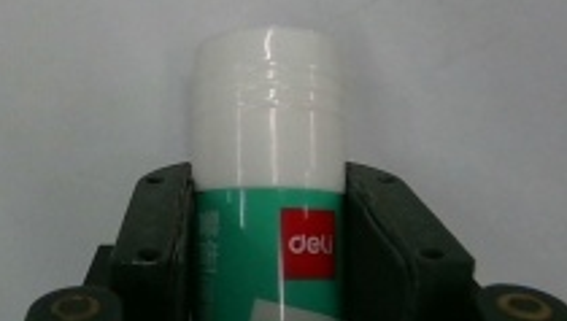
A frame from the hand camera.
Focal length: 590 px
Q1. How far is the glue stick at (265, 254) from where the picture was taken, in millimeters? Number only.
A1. 84

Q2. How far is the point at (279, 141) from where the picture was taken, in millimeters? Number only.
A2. 88

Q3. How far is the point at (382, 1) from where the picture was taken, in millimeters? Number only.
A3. 123

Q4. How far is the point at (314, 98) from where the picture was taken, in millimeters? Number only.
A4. 91

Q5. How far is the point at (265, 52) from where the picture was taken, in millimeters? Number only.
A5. 90

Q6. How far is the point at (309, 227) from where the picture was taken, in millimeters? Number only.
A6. 86

